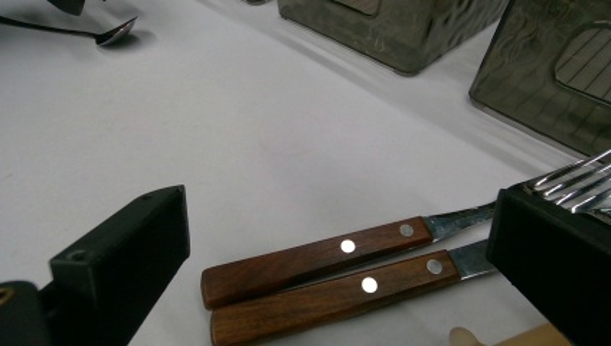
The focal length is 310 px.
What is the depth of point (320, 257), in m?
0.128
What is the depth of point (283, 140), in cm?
18.5
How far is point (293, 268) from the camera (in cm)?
12.4
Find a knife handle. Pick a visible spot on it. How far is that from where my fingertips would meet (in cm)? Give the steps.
Where the fingertips would meet: at (329, 191), depth ≈ 11.2 cm
Knife handle: at (241, 280), depth ≈ 12.2 cm
Forward = object depth − fingertip depth = 12.2 − 11.2 = 1.0 cm
Right of the fingertips ≈ -3.4 cm
Down from the fingertips ≈ 3.5 cm
Total distance = √(forward² + right² + down²) = √(1.0² + (-3.4)² + 3.5²) = 5.0 cm
